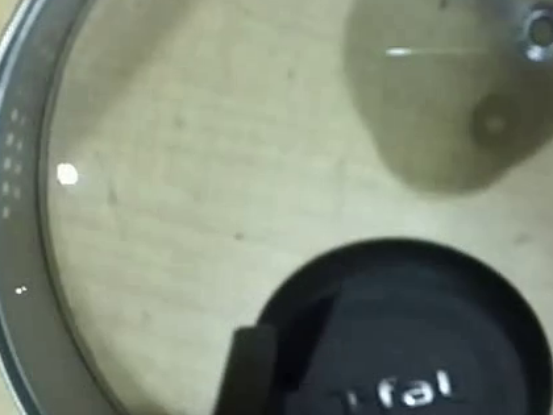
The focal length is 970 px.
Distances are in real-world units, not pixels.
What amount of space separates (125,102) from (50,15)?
0.031 m

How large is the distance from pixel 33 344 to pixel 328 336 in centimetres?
11.3

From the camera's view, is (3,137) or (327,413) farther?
(3,137)

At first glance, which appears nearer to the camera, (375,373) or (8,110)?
(375,373)

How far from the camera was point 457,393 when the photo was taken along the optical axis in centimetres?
15.8

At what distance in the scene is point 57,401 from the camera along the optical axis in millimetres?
248

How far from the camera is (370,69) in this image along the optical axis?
0.229 metres

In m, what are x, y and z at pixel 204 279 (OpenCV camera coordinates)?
(-0.018, 0.019, 0.254)

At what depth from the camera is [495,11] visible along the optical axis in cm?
21.9

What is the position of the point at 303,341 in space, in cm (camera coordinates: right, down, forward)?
(0.5, 2.2, 15.9)

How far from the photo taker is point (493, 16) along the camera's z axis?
0.220m

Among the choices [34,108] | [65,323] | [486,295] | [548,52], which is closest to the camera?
[486,295]

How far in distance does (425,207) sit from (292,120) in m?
0.039

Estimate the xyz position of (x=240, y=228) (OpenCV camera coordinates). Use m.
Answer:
(-0.009, 0.006, 0.248)

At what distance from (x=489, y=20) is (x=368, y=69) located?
30 mm

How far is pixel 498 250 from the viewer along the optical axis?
0.236 meters

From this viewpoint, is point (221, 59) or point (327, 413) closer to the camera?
point (327, 413)

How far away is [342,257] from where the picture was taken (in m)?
0.158

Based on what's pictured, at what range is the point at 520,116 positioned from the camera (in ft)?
0.738

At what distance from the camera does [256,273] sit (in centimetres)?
25.1

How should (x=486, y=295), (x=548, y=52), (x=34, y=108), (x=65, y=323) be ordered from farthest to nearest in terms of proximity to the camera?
(x=65, y=323), (x=34, y=108), (x=548, y=52), (x=486, y=295)

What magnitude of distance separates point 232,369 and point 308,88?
0.109 meters

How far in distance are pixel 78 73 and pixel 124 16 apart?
0.019 meters
